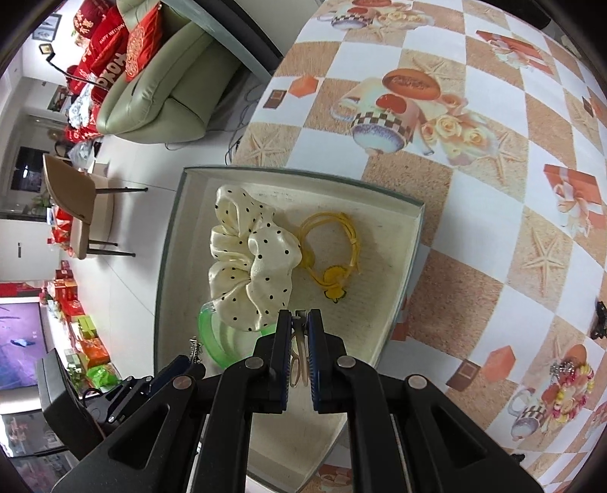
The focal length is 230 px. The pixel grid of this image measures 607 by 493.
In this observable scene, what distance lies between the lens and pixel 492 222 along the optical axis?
122 mm

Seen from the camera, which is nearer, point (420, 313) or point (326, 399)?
point (326, 399)

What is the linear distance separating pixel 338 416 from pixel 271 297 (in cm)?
12.1

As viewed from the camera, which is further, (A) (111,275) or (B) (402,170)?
(A) (111,275)

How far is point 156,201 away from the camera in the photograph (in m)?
1.167

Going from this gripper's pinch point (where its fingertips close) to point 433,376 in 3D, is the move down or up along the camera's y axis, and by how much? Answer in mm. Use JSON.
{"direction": "down", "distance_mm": 51}

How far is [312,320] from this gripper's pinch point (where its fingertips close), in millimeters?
25

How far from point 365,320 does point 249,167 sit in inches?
5.52

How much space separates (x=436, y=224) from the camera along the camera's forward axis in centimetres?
14.2

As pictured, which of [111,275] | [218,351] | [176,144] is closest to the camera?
[218,351]

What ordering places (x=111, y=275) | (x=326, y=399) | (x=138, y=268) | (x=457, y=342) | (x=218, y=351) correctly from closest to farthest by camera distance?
(x=326, y=399)
(x=457, y=342)
(x=218, y=351)
(x=138, y=268)
(x=111, y=275)

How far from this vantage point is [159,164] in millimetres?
1183

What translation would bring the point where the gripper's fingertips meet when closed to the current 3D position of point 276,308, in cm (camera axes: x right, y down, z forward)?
(-1.5, -0.5, 2.2)

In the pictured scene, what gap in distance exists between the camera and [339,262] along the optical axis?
6.50 inches

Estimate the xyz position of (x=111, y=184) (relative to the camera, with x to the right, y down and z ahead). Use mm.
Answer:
(-1716, -687, 1570)

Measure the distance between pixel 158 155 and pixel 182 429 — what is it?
1.612 m

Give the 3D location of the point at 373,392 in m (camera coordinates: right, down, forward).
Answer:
(0.023, 0.041, 0.060)

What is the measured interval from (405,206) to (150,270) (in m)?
1.405

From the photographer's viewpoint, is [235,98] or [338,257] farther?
[235,98]

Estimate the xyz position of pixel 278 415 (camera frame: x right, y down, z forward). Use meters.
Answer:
(-0.018, 0.146, 0.183)

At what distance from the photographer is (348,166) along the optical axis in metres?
0.169

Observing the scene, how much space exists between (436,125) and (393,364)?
18.7cm

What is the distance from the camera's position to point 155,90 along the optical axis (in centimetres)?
47.3

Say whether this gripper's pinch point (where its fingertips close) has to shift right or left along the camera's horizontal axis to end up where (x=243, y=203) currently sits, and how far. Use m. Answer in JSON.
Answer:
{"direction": "left", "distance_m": 0.037}

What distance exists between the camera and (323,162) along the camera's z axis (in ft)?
0.580

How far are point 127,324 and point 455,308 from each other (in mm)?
1914

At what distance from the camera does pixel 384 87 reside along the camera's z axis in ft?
0.500
